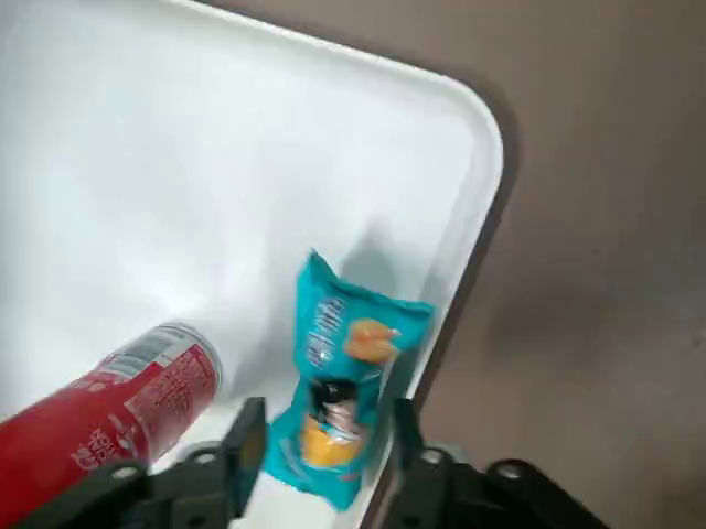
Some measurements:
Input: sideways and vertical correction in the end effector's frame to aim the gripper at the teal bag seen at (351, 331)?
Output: 0.007 m to the right / 0.028 m up
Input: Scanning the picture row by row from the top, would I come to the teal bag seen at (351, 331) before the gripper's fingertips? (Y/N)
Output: Y
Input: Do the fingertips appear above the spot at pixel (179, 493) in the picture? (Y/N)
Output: Y
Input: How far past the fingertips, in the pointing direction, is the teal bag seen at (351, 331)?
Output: about 0.014 m
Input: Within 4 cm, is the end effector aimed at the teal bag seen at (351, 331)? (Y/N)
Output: Y
